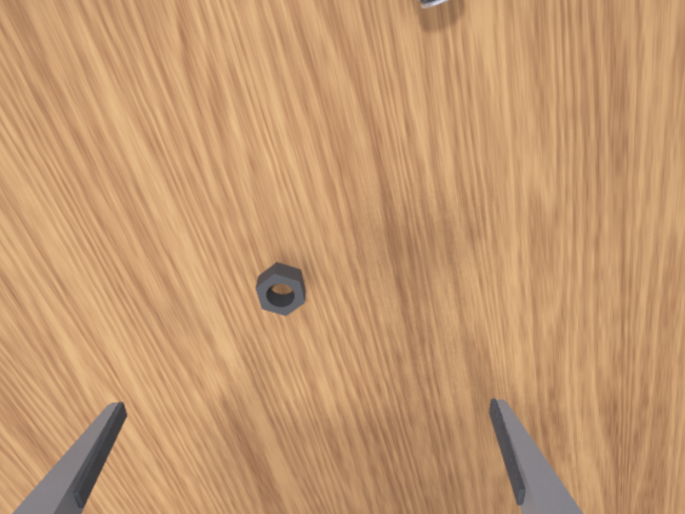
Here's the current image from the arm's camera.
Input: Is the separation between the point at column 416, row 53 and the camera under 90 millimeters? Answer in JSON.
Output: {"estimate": false}
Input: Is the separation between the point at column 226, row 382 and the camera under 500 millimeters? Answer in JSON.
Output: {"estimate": true}
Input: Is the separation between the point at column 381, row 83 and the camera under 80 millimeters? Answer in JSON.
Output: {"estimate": false}
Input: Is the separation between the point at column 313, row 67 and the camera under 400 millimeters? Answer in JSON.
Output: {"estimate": true}
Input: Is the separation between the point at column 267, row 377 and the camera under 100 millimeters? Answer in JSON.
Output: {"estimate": false}
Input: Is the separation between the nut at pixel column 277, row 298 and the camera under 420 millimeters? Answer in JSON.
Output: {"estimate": true}
